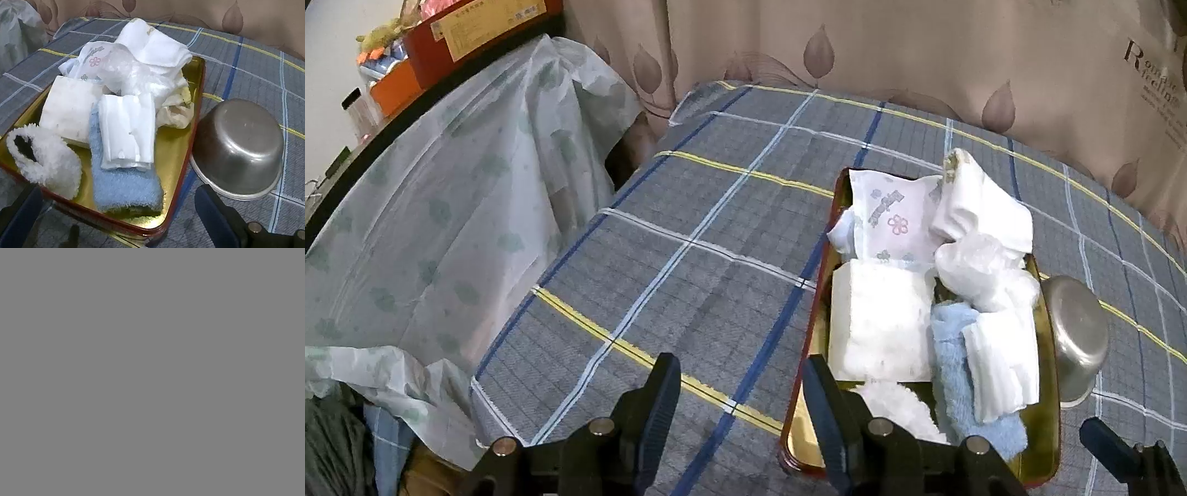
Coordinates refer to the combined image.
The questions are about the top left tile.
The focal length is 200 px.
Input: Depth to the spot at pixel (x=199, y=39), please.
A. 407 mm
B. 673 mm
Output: A
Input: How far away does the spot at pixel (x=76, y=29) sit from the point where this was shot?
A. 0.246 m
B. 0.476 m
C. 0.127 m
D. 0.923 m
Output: B
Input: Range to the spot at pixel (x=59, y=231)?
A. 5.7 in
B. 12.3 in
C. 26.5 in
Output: A
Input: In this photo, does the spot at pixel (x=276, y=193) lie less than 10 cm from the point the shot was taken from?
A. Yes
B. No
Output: B
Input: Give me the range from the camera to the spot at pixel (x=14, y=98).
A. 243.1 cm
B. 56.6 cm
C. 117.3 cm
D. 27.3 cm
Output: D
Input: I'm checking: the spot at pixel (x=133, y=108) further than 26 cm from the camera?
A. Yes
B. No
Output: B
